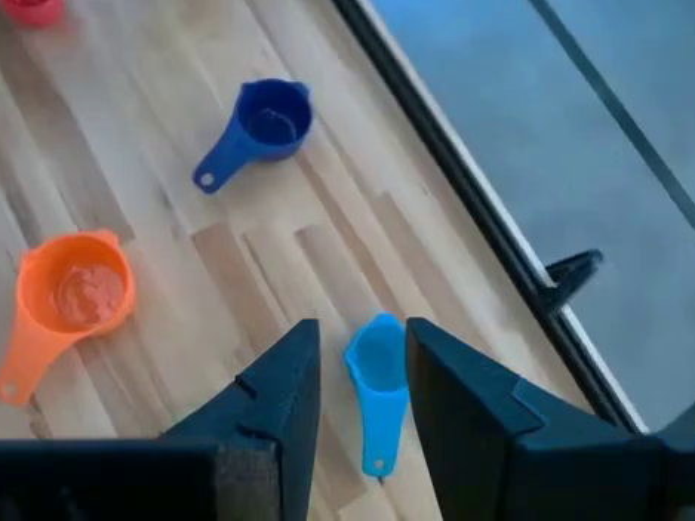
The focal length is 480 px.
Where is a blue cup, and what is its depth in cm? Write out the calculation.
Position in the image: (270, 122)
Opposite edges: (229, 124), (286, 156)
Size in the image = √((286 - 229)² + (156 - 124)²) = 65 px
True size ≈ 6.2 cm
Depth = focal length × true size / size in the image = 480 × 6.2 / 65 = 45.8 cm
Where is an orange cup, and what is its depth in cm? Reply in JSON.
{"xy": [74, 293], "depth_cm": 43.3}
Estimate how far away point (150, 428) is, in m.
0.417
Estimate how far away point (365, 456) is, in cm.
41.9
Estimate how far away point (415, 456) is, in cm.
45.2
